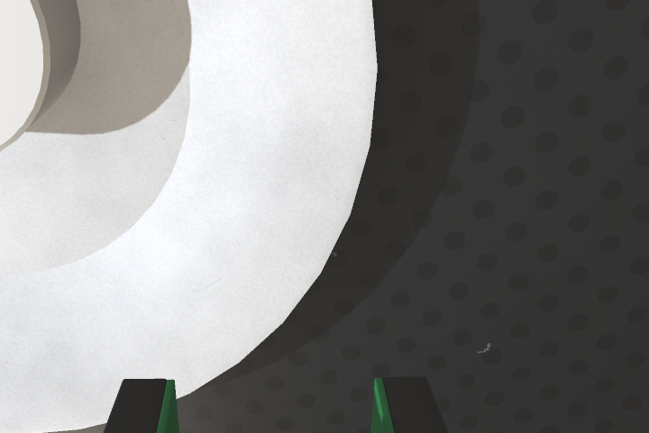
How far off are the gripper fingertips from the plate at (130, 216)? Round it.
About 11 cm.
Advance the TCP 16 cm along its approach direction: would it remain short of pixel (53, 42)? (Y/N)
N.
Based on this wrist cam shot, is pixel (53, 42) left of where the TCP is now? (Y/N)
Y.
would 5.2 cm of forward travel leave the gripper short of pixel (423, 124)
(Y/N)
Y.
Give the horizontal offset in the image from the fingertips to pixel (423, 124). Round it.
Right 4 cm.
